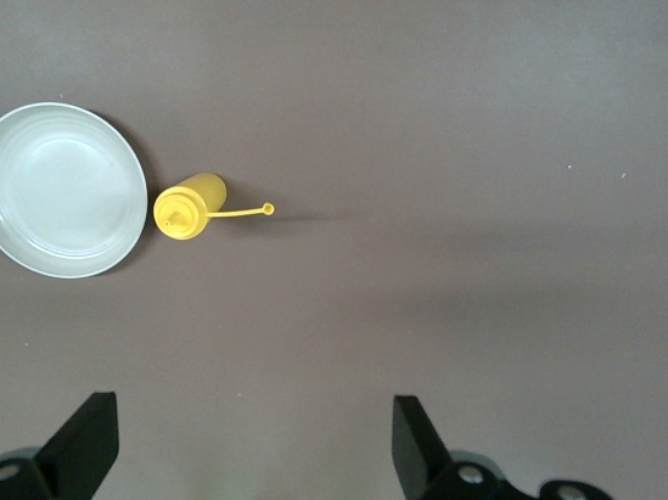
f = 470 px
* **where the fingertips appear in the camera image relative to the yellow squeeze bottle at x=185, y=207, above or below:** below
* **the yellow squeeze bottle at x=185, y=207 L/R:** left
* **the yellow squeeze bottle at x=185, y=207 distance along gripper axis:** 24.3 cm
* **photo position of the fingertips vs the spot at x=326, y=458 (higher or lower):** higher
